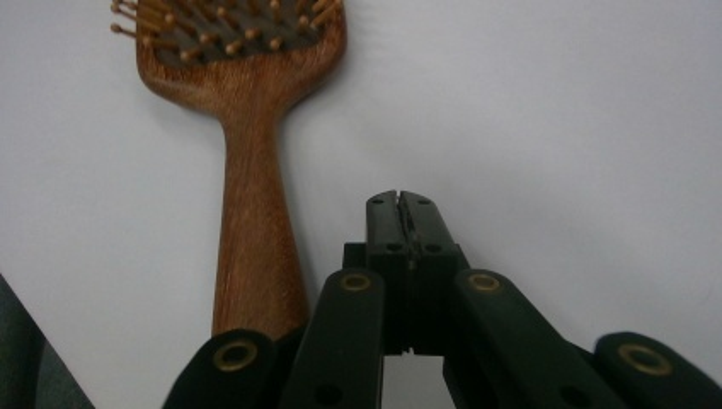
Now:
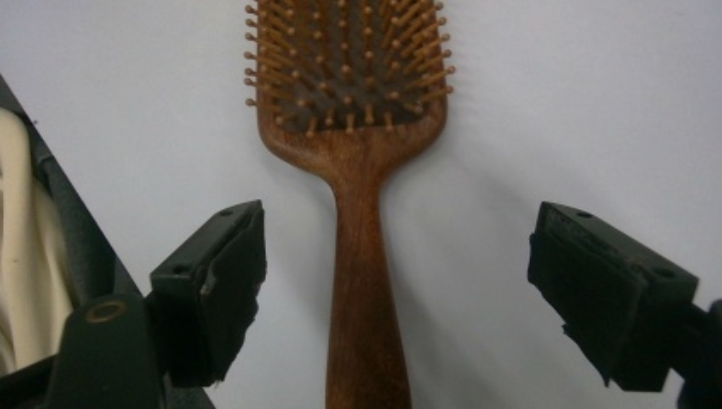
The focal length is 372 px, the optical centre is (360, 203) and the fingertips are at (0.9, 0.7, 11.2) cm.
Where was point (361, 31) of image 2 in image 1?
out of view
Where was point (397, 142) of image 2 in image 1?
[291, 68]
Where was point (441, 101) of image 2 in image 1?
[339, 25]
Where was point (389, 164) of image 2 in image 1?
[283, 92]
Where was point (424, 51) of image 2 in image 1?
out of view
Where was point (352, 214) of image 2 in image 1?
[241, 144]
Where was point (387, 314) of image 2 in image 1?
[281, 248]
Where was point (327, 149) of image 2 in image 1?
[213, 80]
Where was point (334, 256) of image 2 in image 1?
[222, 193]
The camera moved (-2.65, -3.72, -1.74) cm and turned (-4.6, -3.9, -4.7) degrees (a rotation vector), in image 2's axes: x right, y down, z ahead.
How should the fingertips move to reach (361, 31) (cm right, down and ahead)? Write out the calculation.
Match in image 1: out of view, so can't triangulate
Depth by eye ≈ 15.3 cm
Right of the camera = (x − centre x) × depth / focal length = (361 − 360) × 15.3 / 372 = 0.0 cm
Down from the camera = (y − centre y) × depth / focal length = (31 − 203) × 15.3 / 372 = -7.1 cm
Offset = (right, down, depth) − fingertips = (0.0, -7.1, 15.3) − (0.9, 0.7, 11.2) = (-0.9, -7.8, 4.1) cm
Would closing now pinch that exact spot? no
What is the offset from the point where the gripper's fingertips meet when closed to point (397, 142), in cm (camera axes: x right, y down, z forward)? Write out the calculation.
Match in image 1: (291, 68)
Lens distortion: small
Corrected for the turn = (291, 68) rotated by (4.6, 3.9, 4.7) degrees = (328, 30)
Disparity in y = 30 − 142 = -112 px
Pixels from centre = 30 − 203 = -173 px
Depth = (focal length × move down − pixels from centre × move ahead) / disparity = (372 × (-3.72) − (-173) × (-1.74)) / (-112) = (-1383.84 − 301.02) / (-112) = -1684.86 / (-112) = 15.0 cm
Right of the camera = (x − centre x) × depth / focal length = (397 − 360) × 15.0 / 372 = 1.5 cm
Down from the camera = (y − centre y) × depth / focal length = (142 − 203) × 15.0 / 372 = -2.5 cm
Offset = (right, down, depth) − fingertips = (1.5, -2.5, 15.0) − (0.9, 0.7, 11.2) = (0.6, -3.2, 3.8) cm
Would closing now pinch that exact spot? no
